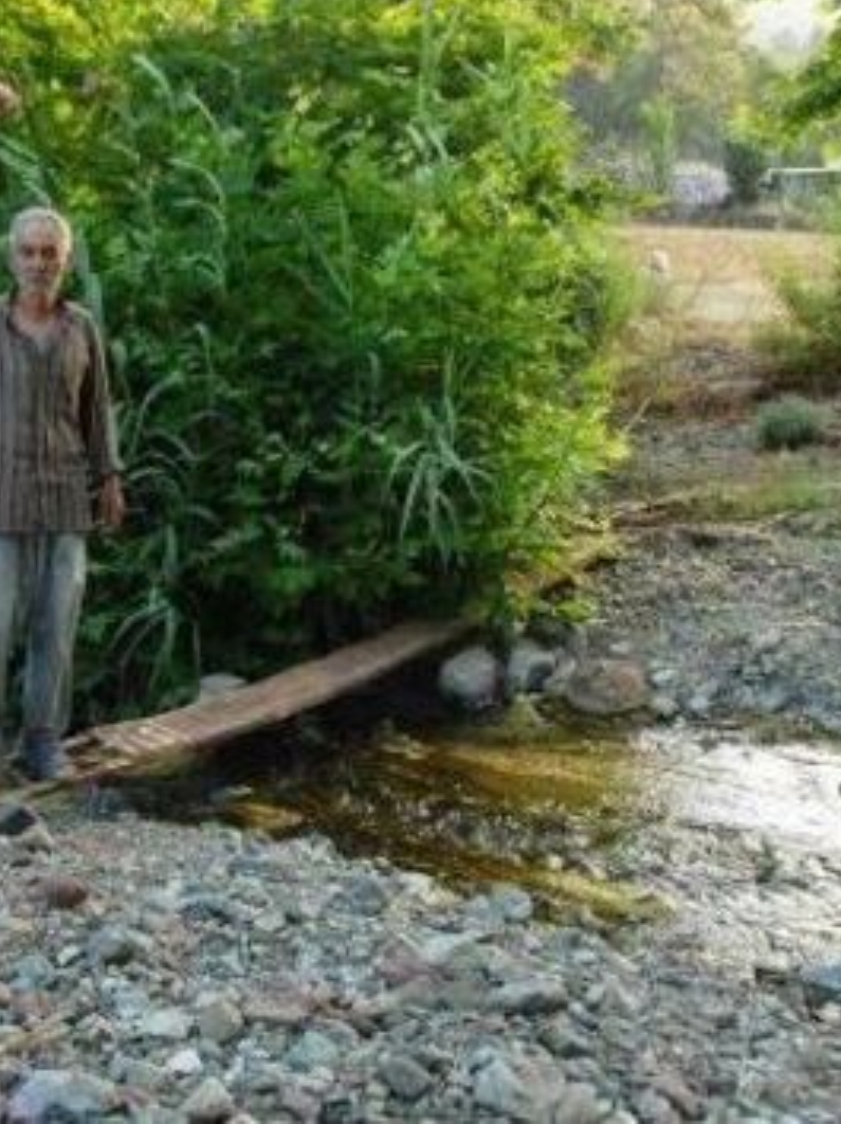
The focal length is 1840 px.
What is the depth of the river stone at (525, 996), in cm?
482.4
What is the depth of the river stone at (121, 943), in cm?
503.5
